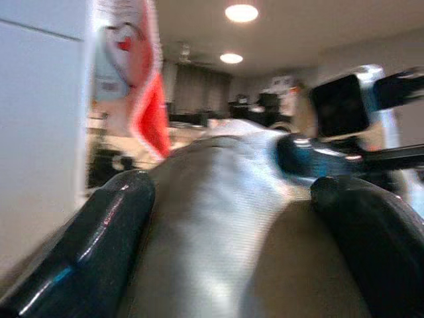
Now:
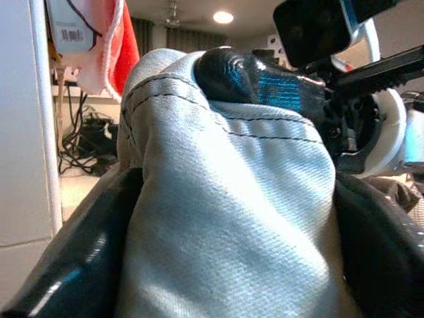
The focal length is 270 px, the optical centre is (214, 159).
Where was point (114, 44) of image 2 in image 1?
[145, 96]
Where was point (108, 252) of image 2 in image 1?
on the gripper
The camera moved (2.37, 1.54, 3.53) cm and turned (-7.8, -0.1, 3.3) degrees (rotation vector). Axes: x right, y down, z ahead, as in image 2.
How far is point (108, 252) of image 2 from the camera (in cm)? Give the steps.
In image 1: it moves with the camera, so can't triangulate
Depth: about 6.2 cm
